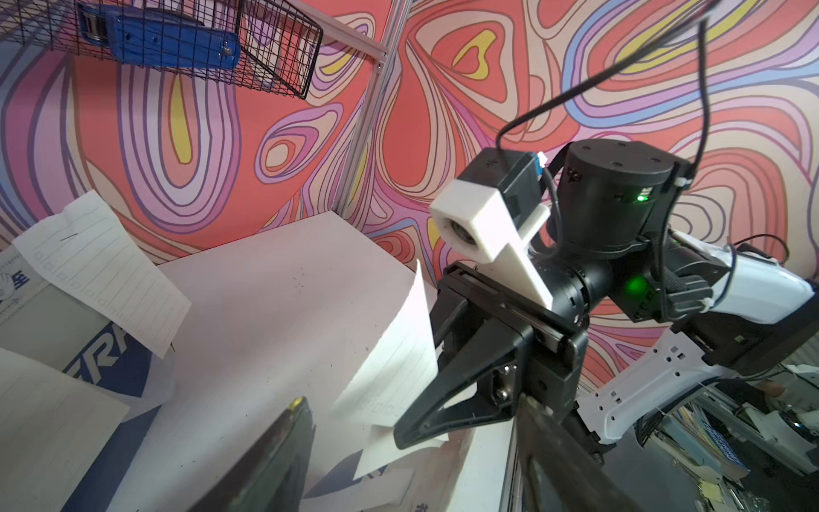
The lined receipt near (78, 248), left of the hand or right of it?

In the photo, the lined receipt near (78, 248) is found to the left of the gripper.

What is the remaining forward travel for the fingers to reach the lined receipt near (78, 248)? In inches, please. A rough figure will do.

Only counting the approach direction, the lined receipt near (78, 248) is forward of the fingertip plane by 6 in.

